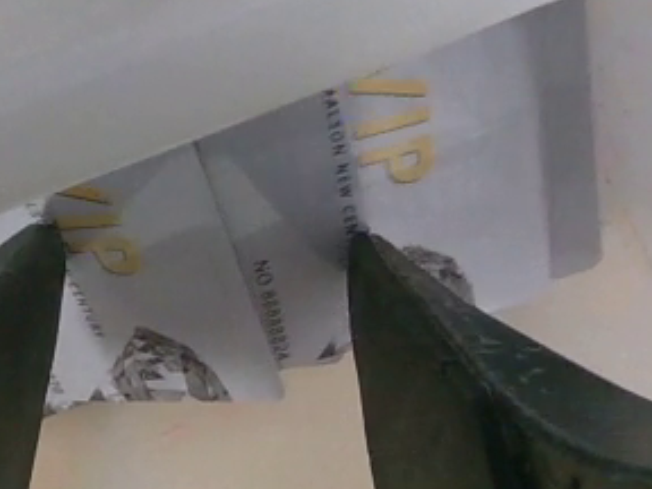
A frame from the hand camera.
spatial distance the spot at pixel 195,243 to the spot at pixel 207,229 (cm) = 0.4
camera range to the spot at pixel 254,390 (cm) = 18.5
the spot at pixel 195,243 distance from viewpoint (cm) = 15.9
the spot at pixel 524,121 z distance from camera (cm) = 15.8
